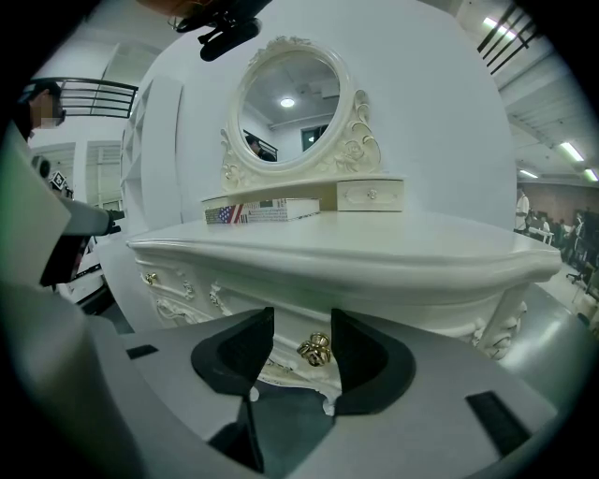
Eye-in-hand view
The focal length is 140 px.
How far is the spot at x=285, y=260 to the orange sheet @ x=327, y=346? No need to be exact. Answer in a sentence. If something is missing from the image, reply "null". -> null
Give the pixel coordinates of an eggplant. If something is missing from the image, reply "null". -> null
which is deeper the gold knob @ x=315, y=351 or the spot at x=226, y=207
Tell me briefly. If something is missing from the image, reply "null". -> The spot at x=226, y=207, by depth.
